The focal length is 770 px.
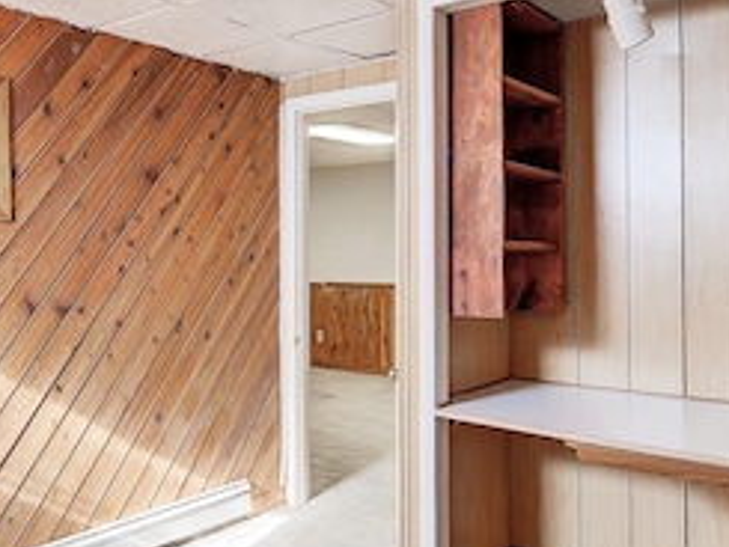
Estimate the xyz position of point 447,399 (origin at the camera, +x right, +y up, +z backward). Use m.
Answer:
(0.30, -0.49, -2.87)

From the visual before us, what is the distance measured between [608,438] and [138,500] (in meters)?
2.22

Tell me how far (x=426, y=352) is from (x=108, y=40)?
1.99 m

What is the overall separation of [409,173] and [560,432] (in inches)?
42.6

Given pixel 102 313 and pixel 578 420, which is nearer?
pixel 578 420

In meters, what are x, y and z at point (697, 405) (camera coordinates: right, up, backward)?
(1.24, -0.51, -2.95)

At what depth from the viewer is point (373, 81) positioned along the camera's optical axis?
3996 mm

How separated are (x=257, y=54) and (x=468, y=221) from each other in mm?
1579

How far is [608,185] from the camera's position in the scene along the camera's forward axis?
330 cm

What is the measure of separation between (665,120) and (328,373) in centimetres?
666

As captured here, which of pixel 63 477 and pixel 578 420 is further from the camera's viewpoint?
pixel 63 477

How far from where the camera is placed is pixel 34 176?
10.2 ft

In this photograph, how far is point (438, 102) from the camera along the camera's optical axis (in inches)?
113

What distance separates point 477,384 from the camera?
3218mm

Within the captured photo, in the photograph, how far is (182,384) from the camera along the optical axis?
3.75m

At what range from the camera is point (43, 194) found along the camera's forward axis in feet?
10.3

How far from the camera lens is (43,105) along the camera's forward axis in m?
3.14

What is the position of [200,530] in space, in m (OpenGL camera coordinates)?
(-0.85, -1.33, -3.79)

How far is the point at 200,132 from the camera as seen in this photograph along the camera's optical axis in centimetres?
386

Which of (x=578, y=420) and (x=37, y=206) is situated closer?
(x=578, y=420)

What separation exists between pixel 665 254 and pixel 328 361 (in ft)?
22.2
